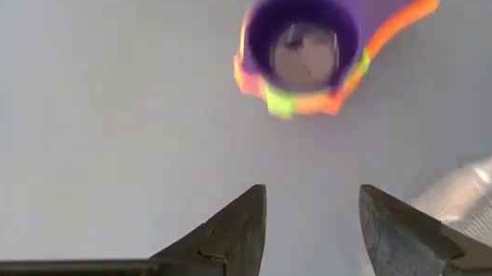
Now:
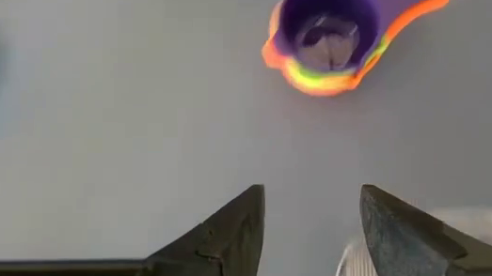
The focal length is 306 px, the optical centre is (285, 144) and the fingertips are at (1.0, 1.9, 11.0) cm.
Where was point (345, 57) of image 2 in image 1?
[326, 72]
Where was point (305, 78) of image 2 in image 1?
[281, 96]
